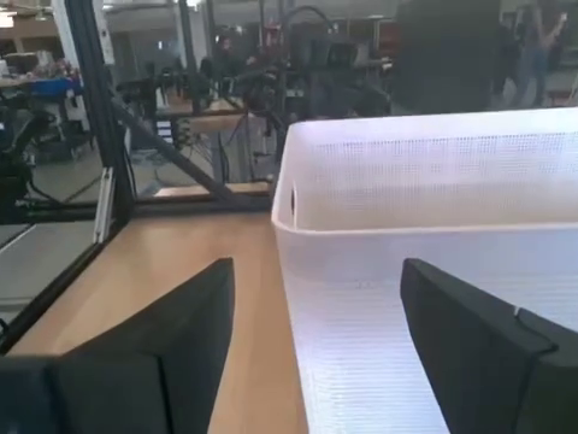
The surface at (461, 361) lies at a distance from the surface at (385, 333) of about 4.5 in.
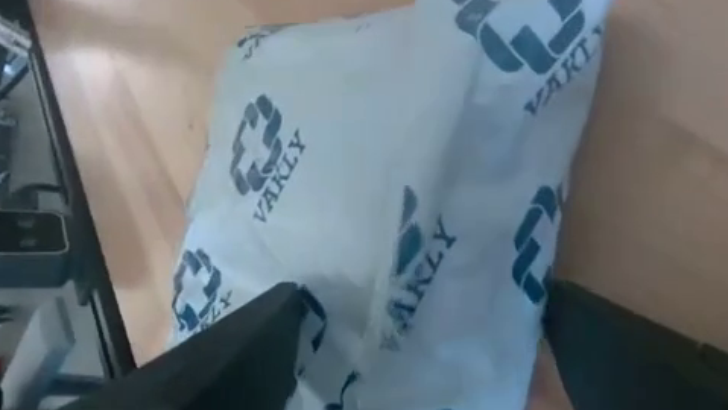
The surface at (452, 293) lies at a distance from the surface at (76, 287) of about 11.7 in.
